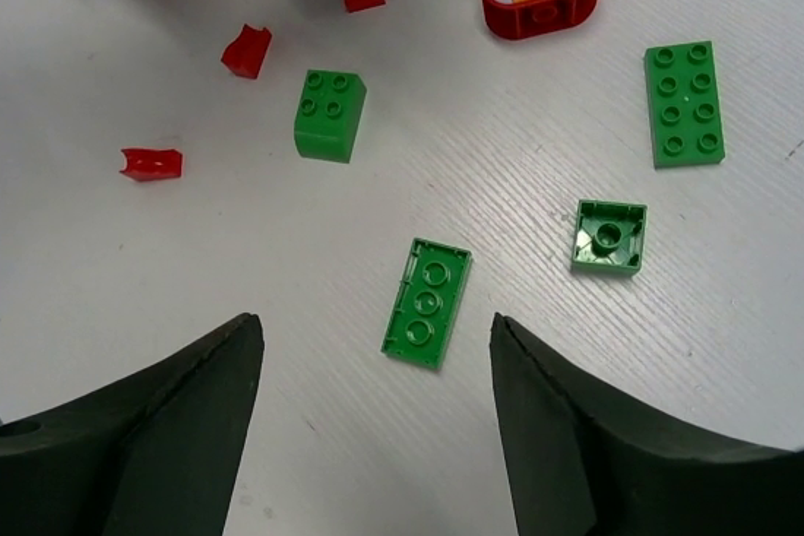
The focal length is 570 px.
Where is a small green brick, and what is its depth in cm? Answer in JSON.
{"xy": [332, 95], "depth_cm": 32.7}
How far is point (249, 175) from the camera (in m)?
0.353
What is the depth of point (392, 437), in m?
0.304
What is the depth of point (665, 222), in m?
0.290
